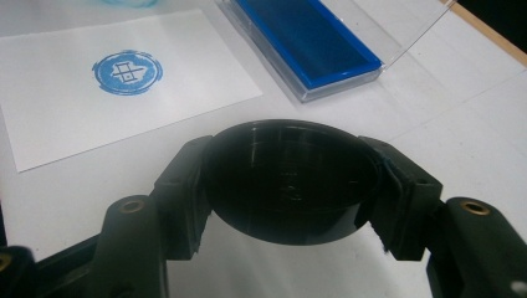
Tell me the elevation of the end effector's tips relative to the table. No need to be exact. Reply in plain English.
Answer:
The tips are 0.05 m up.
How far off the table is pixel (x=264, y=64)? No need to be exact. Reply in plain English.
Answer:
Its height is 0.00 m.
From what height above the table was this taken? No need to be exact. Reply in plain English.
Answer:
The camera is at 0.14 m.
